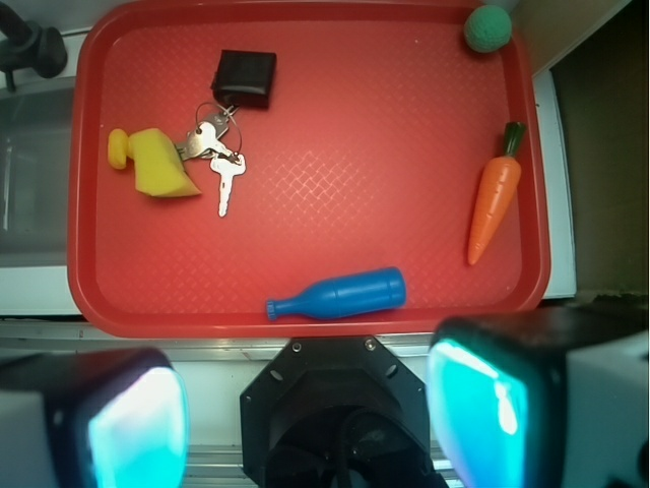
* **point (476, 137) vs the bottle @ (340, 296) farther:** point (476, 137)
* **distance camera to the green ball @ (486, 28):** 28.8cm
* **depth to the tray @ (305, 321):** 28.8cm
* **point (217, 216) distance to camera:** 30.6cm
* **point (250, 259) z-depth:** 30.4cm
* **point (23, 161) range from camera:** 31.6cm
